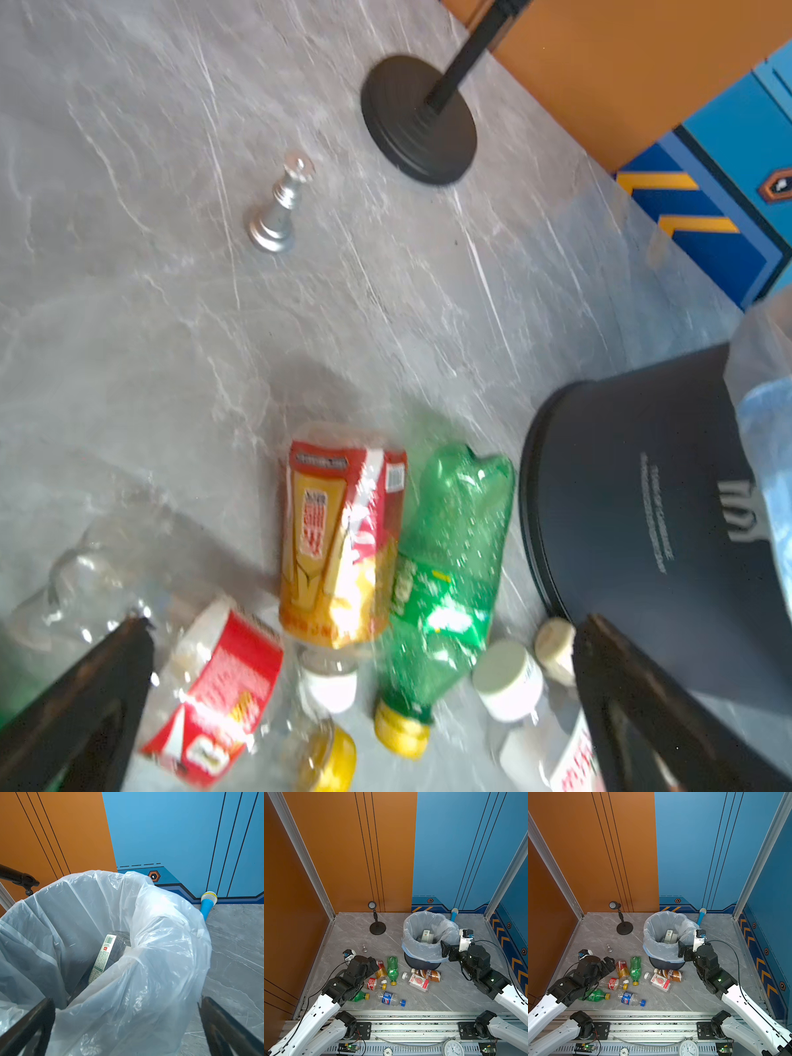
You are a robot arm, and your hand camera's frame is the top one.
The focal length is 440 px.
Which way, and how far, should the hand shift sideways to be centered on the green bottle at [446, 570]? Roughly is fine.
Right 0.05 metres.
Estimate the distance between the fingertips and the amber bottle at [341, 541]. Roughly is fine.
0.12 metres.
Going 0.28 metres along the direction the fingers point: short of the green bottle at [446, 570] still?
No.
